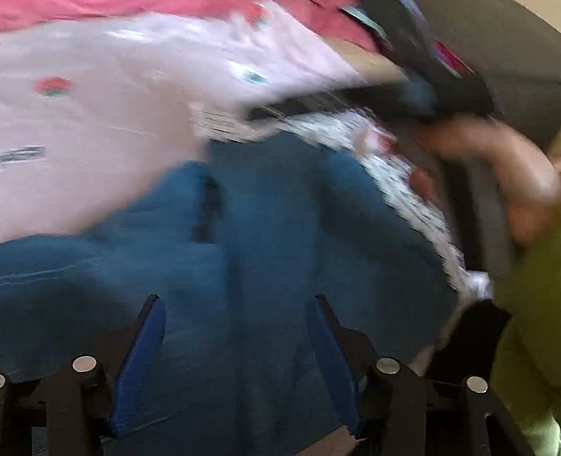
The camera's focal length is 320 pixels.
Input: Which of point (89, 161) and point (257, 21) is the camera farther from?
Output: point (257, 21)
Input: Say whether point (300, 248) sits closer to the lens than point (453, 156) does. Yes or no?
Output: no
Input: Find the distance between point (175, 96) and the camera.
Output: 14.3 in
